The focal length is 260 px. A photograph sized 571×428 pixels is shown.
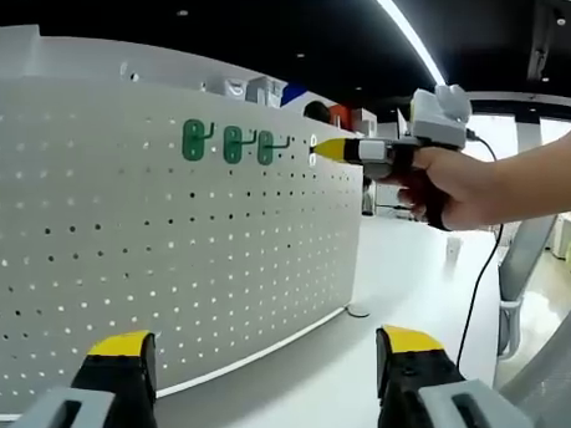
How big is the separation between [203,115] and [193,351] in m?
0.287

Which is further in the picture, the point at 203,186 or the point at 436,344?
the point at 203,186

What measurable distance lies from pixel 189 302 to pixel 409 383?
0.266m

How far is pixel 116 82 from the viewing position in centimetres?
18.9

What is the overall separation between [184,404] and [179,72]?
3063 millimetres

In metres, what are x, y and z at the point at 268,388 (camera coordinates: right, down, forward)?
(-0.019, 0.240, 0.303)

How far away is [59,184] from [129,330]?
167mm

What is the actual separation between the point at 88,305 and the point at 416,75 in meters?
4.914

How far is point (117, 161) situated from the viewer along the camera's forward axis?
20.5 centimetres

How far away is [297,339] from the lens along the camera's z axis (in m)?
0.436

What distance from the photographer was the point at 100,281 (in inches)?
7.99

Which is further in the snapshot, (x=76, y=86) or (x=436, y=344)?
(x=76, y=86)

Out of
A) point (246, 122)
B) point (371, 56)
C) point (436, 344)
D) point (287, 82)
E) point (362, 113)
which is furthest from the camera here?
point (362, 113)

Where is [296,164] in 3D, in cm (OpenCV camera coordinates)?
(1.7, -7.1, 38.0)

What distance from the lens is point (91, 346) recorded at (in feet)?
0.635

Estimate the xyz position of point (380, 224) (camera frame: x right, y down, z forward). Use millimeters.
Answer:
(645, 73, 1716)

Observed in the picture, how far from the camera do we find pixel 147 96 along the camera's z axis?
215 mm

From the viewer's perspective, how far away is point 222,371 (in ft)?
1.063

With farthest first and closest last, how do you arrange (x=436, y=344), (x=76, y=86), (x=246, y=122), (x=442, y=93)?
(x=246, y=122)
(x=442, y=93)
(x=76, y=86)
(x=436, y=344)

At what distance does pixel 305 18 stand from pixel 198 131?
9.557 feet

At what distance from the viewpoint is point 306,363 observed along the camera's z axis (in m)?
0.363

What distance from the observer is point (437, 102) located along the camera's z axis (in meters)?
0.234

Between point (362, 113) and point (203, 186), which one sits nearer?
point (203, 186)
